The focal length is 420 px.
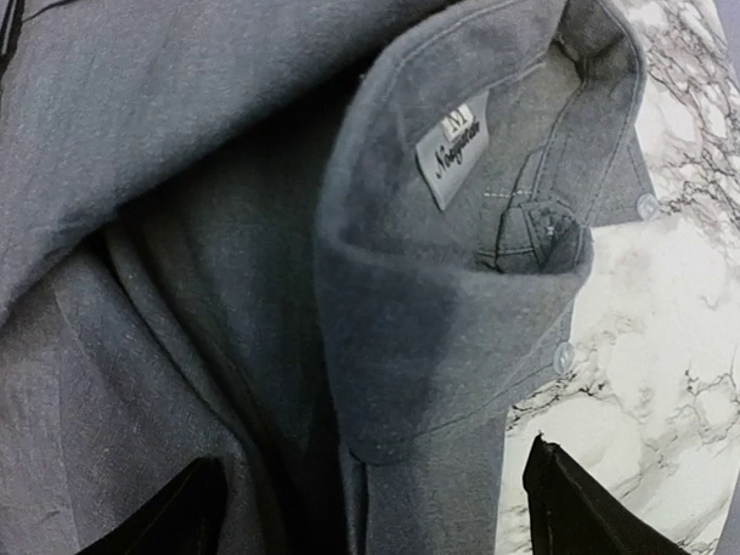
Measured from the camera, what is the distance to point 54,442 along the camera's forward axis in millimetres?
97

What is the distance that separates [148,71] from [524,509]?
201 millimetres

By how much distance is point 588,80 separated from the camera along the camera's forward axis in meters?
0.142

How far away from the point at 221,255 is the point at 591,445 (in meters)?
0.165

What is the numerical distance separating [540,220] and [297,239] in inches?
3.30

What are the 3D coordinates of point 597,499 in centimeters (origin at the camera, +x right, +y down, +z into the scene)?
(4.6, 4.5, 6.8)

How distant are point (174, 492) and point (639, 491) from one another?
0.209m

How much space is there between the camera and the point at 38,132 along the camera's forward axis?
3.34 inches

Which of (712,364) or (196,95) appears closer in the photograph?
(196,95)

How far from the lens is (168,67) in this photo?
0.285 ft

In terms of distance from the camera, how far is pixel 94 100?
8.6cm

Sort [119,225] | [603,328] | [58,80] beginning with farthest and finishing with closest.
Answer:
[603,328]
[119,225]
[58,80]

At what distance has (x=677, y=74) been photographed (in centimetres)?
16.8

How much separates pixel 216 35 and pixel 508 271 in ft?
0.378

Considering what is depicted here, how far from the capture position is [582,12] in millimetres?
121

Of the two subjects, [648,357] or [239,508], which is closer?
[239,508]

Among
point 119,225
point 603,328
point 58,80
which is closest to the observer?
point 58,80

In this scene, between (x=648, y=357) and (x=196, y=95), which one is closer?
(x=196, y=95)

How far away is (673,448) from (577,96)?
0.182 metres

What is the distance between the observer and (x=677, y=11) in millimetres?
171

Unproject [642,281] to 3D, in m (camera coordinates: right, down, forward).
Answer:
(0.121, 0.002, 0.159)

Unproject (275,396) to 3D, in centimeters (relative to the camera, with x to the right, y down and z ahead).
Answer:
(-2.8, 3.6, 12.0)

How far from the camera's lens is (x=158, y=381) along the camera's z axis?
4.15 inches
